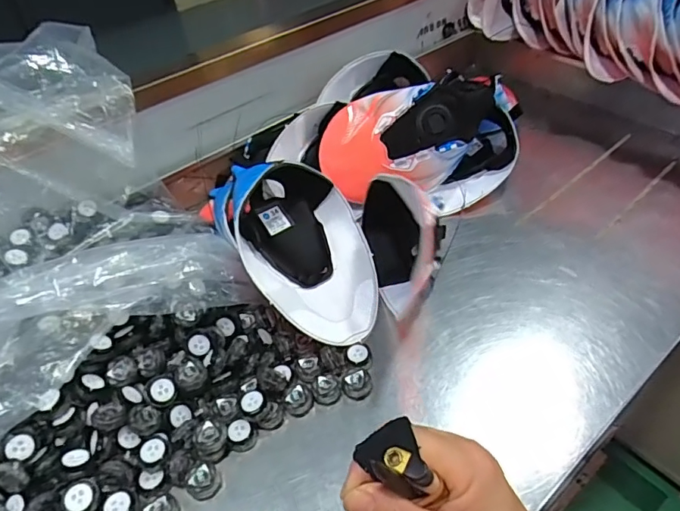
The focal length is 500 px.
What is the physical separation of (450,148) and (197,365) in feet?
1.229

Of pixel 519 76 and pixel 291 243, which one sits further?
pixel 519 76

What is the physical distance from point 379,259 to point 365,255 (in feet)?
0.056

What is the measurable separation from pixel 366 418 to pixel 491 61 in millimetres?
668

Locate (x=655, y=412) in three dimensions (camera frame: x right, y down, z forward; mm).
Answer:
(654, 326, 1032)

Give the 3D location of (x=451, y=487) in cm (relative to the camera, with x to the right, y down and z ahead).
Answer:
(5.8, 12.1, 26.0)

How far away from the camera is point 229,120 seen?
0.665 metres

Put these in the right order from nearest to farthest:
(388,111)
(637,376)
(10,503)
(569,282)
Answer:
(10,503)
(637,376)
(569,282)
(388,111)

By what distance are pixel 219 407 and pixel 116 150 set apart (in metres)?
0.301

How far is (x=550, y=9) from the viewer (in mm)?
738

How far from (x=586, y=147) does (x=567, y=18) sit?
0.188 metres

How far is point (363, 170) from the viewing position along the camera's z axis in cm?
61.6

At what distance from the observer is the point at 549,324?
1.682 feet

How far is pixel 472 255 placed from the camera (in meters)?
0.584

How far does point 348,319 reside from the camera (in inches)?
20.23

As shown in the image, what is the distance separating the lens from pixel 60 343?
0.444m

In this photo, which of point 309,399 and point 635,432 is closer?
point 309,399

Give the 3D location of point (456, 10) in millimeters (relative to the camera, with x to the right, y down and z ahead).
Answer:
(195, -409, 832)

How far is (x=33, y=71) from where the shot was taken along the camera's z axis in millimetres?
522

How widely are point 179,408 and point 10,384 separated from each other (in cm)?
14.0

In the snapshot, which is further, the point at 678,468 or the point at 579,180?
the point at 678,468

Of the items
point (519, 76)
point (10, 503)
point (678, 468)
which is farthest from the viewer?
point (678, 468)

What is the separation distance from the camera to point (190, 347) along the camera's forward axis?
47.6cm
